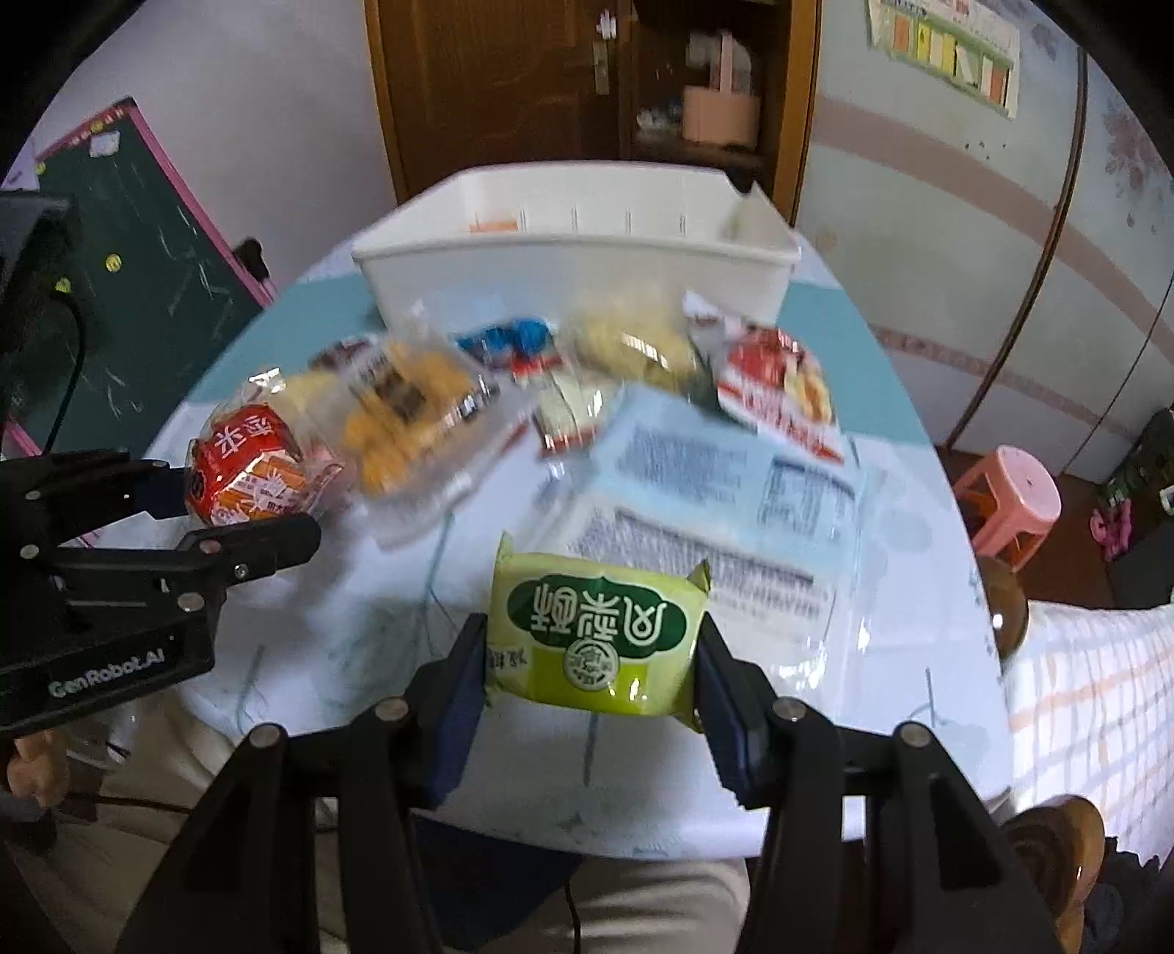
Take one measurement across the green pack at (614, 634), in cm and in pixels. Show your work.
Actual size ≈ 5.1 cm
Edge pixels: (488, 616), (696, 646)
Size in pixels = √((696 − 488)² + (646 − 616)²) = 210 px
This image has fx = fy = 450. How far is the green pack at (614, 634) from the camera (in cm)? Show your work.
Depth = focal length × actual size ÷ size in pixels = 450 × 5.1 ÷ 210 = 10.9 cm
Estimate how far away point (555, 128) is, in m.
1.095
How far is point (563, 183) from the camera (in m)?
0.389
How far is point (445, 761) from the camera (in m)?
0.068
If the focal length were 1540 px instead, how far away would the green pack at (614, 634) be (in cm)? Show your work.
Depth = focal length × actual size ÷ size in pixels = 1540 × 5.1 ÷ 210 = 37.4 cm
